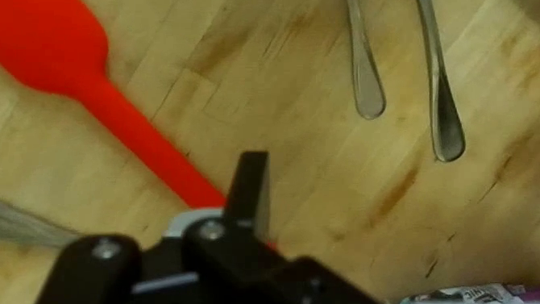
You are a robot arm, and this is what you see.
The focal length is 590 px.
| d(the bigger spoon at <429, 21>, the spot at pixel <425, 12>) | 6 mm |
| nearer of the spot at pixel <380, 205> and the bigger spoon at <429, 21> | the bigger spoon at <429, 21> |
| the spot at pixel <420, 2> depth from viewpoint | 347 mm |
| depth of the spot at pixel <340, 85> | 370 mm |
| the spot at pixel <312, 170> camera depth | 396 mm |
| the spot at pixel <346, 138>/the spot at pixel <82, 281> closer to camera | the spot at pixel <82, 281> |
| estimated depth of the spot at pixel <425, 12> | 347 mm |
